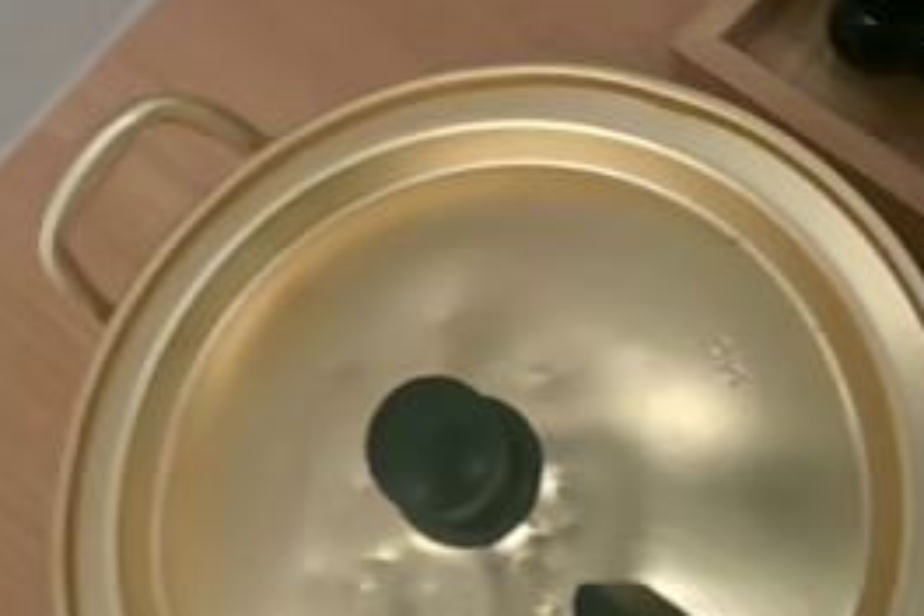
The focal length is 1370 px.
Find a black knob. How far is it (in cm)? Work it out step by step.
Pixel: (456, 460)
Endpoints: (418, 530), (486, 395)
Size in pixels = √((486 − 418)² + (530 − 395)²) = 151 px
Physical size ≈ 2.5 cm
Distance = focal length × physical size / size in pixels = 1370 × 2.5 / 151 = 22.7 cm
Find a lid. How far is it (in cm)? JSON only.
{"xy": [698, 393], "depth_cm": 24.0}
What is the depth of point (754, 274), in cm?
24.7
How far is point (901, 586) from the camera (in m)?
0.217
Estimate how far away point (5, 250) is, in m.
0.399
